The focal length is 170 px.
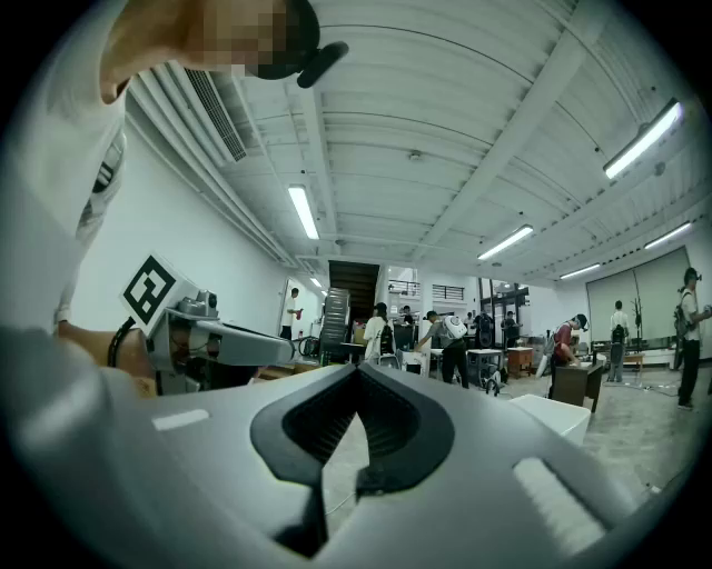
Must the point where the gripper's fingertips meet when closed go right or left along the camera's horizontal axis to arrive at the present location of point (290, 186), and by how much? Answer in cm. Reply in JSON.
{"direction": "left", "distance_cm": 68.9}

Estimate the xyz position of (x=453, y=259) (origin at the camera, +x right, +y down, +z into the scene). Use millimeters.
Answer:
(2265, -510, 3624)

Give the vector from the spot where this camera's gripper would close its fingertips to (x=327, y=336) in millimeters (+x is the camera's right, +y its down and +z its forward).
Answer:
(-629, 1137, 3381)

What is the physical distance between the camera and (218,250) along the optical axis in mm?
2102

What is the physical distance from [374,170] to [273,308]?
3846 mm

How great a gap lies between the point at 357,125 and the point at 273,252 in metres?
3.09

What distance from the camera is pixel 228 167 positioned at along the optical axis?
155.6 centimetres

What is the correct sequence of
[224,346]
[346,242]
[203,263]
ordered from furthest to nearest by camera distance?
[346,242]
[203,263]
[224,346]

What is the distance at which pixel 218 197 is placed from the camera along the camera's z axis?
160.8 cm

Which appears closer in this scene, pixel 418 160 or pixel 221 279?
pixel 418 160

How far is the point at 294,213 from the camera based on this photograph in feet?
8.44

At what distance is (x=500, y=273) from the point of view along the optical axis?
12.031ft

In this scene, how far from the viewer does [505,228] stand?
2.14 m

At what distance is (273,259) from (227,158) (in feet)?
9.32

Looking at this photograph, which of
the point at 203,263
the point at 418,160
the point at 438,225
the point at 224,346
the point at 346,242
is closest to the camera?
the point at 224,346

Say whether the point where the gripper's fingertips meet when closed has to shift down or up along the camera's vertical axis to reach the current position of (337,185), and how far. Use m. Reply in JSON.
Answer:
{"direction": "up", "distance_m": 1.264}

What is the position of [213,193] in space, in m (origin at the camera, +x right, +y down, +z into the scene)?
(-1.912, -1.160, 1.669)

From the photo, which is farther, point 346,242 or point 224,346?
point 346,242

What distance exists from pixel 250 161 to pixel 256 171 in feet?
0.54

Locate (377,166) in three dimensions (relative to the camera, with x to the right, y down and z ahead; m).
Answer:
(0.222, -1.246, 1.602)

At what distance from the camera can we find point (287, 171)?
1714 millimetres

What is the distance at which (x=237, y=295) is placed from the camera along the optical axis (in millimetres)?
2622

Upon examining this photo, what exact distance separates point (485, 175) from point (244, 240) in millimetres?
3654

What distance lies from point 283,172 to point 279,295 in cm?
338.2

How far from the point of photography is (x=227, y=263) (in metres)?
2.33

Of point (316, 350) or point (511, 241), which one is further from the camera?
point (316, 350)

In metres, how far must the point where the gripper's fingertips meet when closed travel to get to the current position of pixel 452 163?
2.06
